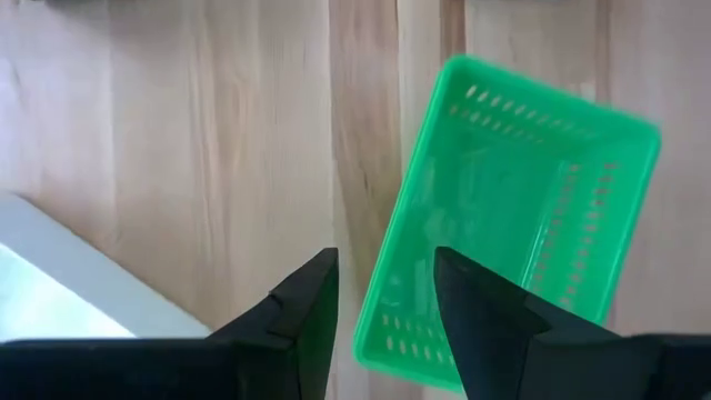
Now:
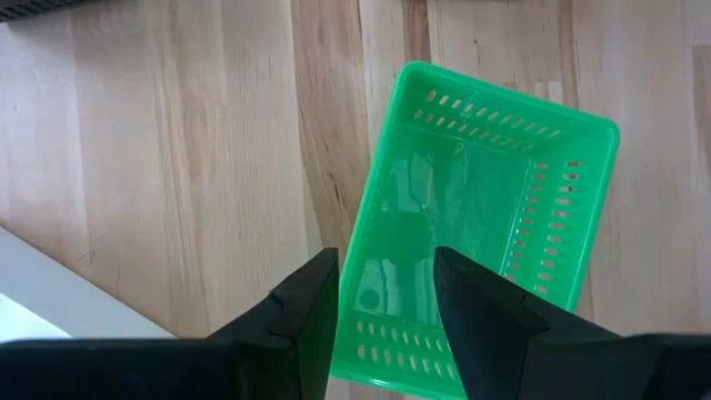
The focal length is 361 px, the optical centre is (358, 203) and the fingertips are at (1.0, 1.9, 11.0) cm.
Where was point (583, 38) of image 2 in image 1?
[620, 37]
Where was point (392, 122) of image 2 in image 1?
[434, 116]
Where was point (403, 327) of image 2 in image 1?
[428, 321]
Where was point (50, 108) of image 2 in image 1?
[85, 86]
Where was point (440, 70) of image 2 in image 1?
[485, 66]
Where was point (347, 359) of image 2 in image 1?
[376, 350]
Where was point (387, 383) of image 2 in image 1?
[413, 375]
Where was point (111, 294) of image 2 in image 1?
[137, 275]
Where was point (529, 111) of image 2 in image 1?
[569, 112]
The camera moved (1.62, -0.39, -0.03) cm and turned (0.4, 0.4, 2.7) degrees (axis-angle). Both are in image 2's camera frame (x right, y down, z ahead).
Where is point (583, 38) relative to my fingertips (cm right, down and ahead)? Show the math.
Match in image 1: (620, 37)
Lens distortion: small
Corrected for the turn = (620, 37) rotated by (-0.4, -0.4, -2.7) degrees = (607, 29)
Shift in x = 607 - 583 = 24 px
Pixels from centre = 607 - 358 = 249 px
Depth = (focal length * move right - pixels from centre * move ahead) / shift = (361 * 1.62 - 249 * (-0.03)) / 24 = (584.82 - (-7.47)) / 24 = 592.29 / 24 = 24.7 cm
Right of the camera ≈ 15.6 cm
Down from the camera ≈ -11.4 cm
Offset = (right, down, depth) - fingertips = (15.6, -11.4, 24.7) - (1.0, 1.9, 11.0) = (14.6, -13.3, 13.7) cm
Between the fingers? no
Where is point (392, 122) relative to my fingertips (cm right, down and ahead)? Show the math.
Match in image 1: (434, 116)
Lens distortion: small
Corrected for the turn = (434, 116) rotated by (-0.4, -0.4, -2.7) degrees = (427, 115)
Shift in x = 427 - 392 = 35 px
Pixels from centre = 427 - 358 = 69 px
Depth = (focal length * move right - pixels from centre * move ahead) / shift = (361 * 1.62 - 69 * (-0.03)) / 35 = (584.82 - (-2.07)) / 35 = 586.89 / 35 = 16.8 cm
Right of the camera = (x - centre x) * depth / focal length = (392 - 358) * 16.8 / 361 = 1.6 cm
Down from the camera = (y - centre y) * depth / focal length = (122 - 203) * 16.8 / 361 = -3.8 cm
Offset = (right, down, depth) - fingertips = (1.6, -3.8, 16.8) - (1.0, 1.9, 11.0) = (0.6, -5.7, 5.8) cm
Between the fingers? no
